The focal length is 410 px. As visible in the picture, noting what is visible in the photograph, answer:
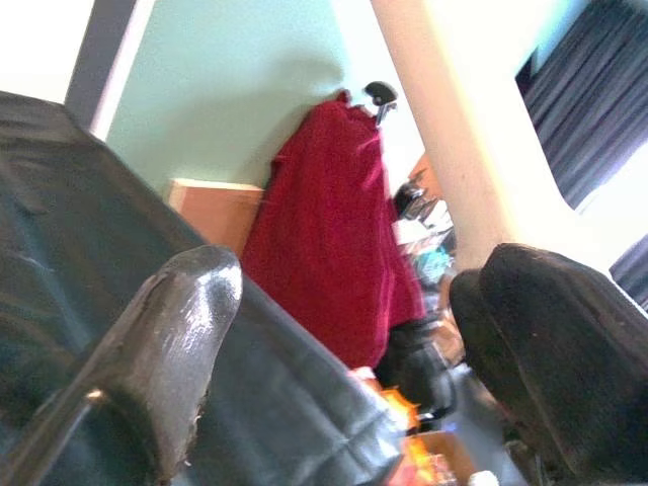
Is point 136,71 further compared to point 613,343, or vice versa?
point 136,71

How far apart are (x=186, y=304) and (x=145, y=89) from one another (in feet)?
2.787

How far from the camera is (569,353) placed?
0.067 metres

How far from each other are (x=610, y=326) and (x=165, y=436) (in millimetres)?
70

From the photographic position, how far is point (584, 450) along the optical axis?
6.2cm

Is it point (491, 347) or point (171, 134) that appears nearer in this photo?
point (491, 347)

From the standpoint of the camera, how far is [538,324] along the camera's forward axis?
0.074 meters

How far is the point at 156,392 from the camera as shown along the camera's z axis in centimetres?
6.1

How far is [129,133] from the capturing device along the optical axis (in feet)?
2.674

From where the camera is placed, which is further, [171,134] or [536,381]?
[171,134]

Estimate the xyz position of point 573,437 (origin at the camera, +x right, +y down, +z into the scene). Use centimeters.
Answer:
(3.8, 3.1, 6.3)

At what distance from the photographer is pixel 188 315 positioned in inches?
2.77

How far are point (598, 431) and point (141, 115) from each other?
2.958ft

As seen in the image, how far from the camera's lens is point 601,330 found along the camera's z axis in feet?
0.204

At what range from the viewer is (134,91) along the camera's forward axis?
2.568 feet

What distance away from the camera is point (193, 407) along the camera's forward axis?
0.234 feet

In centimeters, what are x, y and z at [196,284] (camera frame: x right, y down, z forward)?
(-2.4, 0.8, 7.5)

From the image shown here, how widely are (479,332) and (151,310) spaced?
6.9cm

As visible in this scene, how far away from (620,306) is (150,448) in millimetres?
75

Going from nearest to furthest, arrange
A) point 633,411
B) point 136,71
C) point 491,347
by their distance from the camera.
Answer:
point 633,411 → point 491,347 → point 136,71

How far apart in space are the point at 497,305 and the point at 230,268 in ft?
0.188

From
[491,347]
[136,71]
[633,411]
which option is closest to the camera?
[633,411]

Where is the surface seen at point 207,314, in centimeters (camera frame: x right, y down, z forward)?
(-2.2, 1.4, 7.6)
